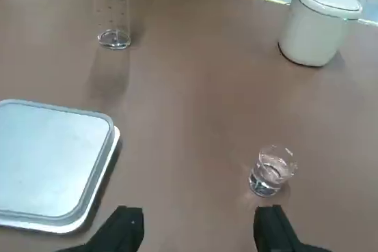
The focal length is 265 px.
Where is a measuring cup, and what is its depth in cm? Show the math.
Position in the image: (273, 171)
Edge pixels: (255, 164), (288, 179)
Size in pixels = √((288 − 255)² + (179 − 164)²) = 36 px
Physical size ≈ 4.8 cm
Depth = focal length × physical size / size in pixels = 265 × 4.8 / 36 = 35.3 cm
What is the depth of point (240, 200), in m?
0.347
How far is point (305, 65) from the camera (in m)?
0.590
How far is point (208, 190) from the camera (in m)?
0.347
